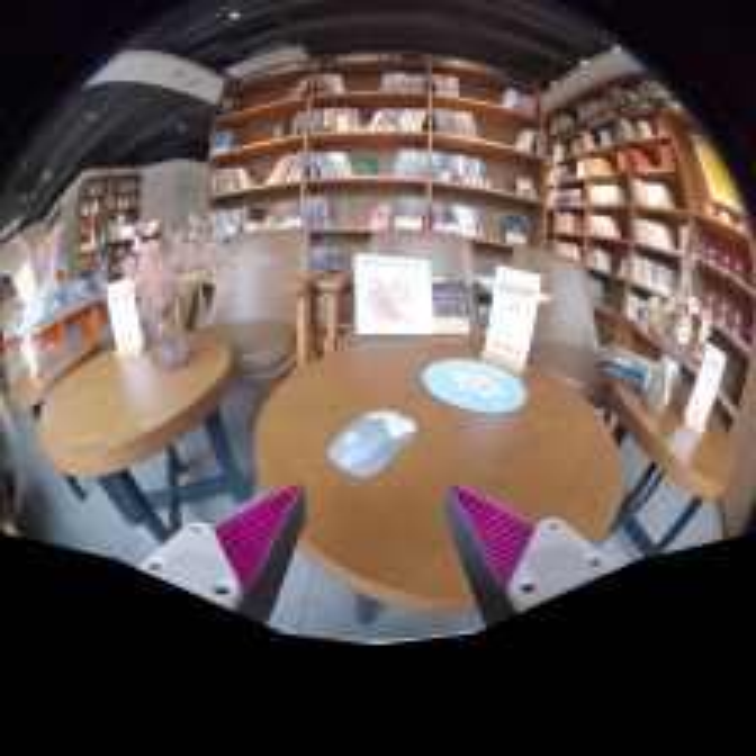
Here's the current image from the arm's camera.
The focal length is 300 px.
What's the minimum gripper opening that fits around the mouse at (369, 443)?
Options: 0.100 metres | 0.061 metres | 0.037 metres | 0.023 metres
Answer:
0.061 metres
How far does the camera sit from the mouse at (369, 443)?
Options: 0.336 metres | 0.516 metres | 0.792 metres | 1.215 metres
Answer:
0.336 metres
